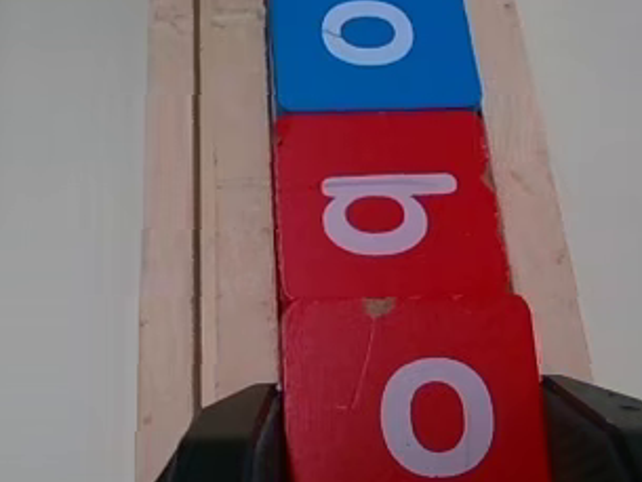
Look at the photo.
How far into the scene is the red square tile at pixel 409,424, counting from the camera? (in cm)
8.9 cm
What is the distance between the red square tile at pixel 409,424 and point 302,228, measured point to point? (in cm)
3.3 cm
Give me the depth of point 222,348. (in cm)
11.1 cm
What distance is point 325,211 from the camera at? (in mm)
112 mm
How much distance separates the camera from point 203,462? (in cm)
7.6 cm
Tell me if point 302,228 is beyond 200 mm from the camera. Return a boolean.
false
